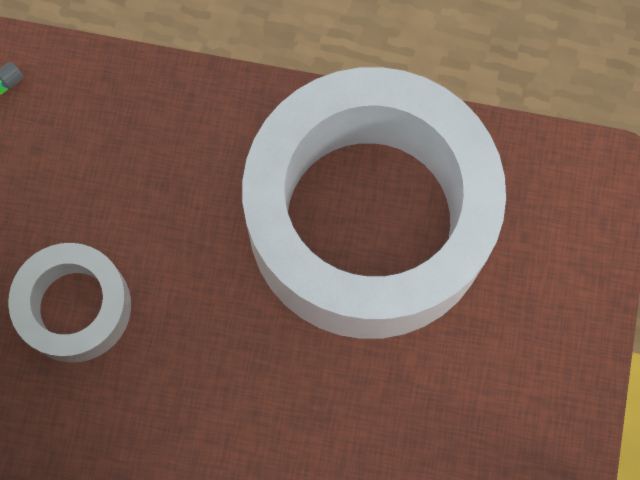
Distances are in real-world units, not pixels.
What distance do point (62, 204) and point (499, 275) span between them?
20.5 cm

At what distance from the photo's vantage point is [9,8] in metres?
1.38

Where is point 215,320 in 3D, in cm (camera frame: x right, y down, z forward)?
(-4.7, 3.7, 50.2)

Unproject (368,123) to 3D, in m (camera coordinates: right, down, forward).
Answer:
(0.022, -0.053, 0.498)

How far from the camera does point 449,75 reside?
135.6 cm

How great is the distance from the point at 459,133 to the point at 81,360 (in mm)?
195

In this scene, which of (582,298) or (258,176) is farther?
(582,298)

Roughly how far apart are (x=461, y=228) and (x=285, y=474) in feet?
0.43

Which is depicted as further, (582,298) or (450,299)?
(582,298)

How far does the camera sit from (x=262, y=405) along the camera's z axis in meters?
0.49

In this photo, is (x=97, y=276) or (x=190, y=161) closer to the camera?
(x=97, y=276)

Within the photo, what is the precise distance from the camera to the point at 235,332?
501 millimetres

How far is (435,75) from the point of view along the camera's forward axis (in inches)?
53.37

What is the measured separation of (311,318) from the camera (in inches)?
19.26

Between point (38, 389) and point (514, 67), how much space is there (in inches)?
38.56

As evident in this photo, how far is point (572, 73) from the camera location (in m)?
1.36

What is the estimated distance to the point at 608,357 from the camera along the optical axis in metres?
0.50

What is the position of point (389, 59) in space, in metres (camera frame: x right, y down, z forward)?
(0.086, -0.222, 1.361)

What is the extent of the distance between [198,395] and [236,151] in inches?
4.57

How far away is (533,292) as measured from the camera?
1.660 ft

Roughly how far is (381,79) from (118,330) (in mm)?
160
